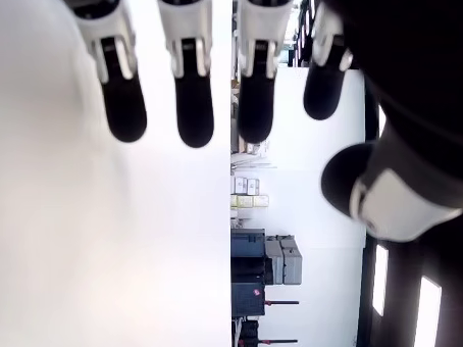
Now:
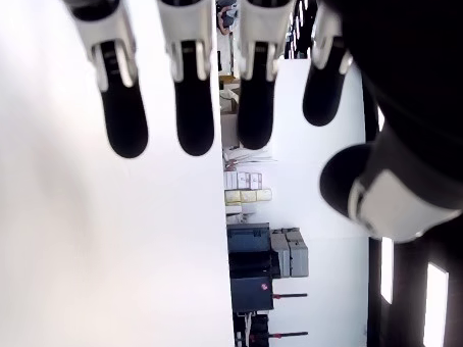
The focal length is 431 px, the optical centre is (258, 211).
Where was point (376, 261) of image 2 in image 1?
[370, 273]
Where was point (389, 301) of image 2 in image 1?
[380, 313]
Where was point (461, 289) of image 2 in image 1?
[453, 304]
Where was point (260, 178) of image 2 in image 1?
[257, 184]
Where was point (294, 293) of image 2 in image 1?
[285, 300]
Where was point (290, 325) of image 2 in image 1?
[280, 332]
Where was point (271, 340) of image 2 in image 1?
[260, 346]
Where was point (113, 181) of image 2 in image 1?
[143, 158]
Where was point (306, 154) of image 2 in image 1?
[304, 162]
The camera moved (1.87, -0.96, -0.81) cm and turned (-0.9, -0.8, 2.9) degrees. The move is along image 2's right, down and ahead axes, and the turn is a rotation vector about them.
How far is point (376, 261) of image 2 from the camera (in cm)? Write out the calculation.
Same point in image 1: (370, 273)
Lens distortion: small
With the camera's turn undone = (370, 273) rotated by (0.9, 0.8, -2.9) degrees = (379, 260)
Shift in x = 379 - 376 = 3 px, too small to triangulate
Depth by eye ≈ 417.7 cm
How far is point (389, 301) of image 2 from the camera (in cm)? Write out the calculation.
Same point in image 1: (380, 313)
Lens distortion: too large to triangulate
Depth by eye ≈ 387.2 cm
